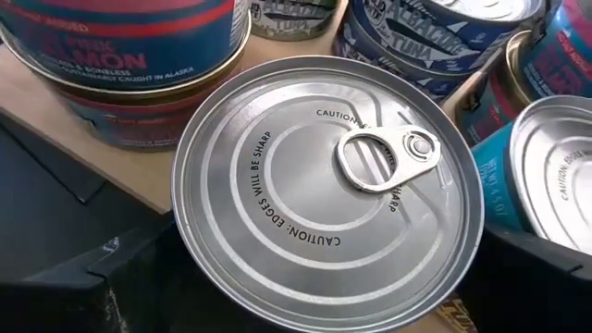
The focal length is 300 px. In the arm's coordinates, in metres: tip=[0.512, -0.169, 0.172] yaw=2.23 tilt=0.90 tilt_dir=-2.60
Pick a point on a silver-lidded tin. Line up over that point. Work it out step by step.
Silver-lidded tin: at (324, 195)
Spot straight below the gripper: (325, 217)
Error right in the picture: about -0.007 m
Error up in the picture: about -0.004 m
Picture right, in the arm's axes = (cos(yaw), sin(yaw)) = (cos(2.23), sin(2.23)) = (-0.612, 0.790)
Picture up, in the arm's axes = (-sin(yaw), cos(yaw)) = (-0.790, -0.612)
Move = error right * picture right + error up * picture up = -0.007 * (-0.612, 0.790) + (-0.004) * (-0.790, -0.612) = (0.007, -0.003) m
New position = tip + move = (0.512, -0.169) + (0.007, -0.003) = (0.519, -0.172) m
Length of the move = sqrt(0.007^2 + (-0.003)^2) = 0.008 m
Lined up before the move (within 0.02 m)? 0.008 < 0.02, so yes
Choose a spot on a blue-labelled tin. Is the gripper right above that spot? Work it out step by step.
Blue-labelled tin: at (555, 176)
Spot straight below the gripper: (325, 217)
Error right in the picture: about 0.068 m
Error up in the picture: about 0.007 m
Picture right, in the arm's axes = (cos(yaw), sin(yaw)) = (cos(2.23), sin(2.23)) = (-0.612, 0.790)
Picture up, in the arm's axes = (-sin(yaw), cos(yaw)) = (-0.790, -0.612)
Move = error right * picture right + error up * picture up = 0.068 * (-0.612, 0.790) + 0.007 * (-0.790, -0.612) = (-0.047, 0.049) m
New position = tip + move = (0.512, -0.169) + (-0.047, 0.049) = (0.465, -0.120) m
Length of the move = sqrt((-0.047)^2 + 0.049^2) = 0.068 m
Lined up (within 0.02 m)? 0.068 >= 0.02, so no
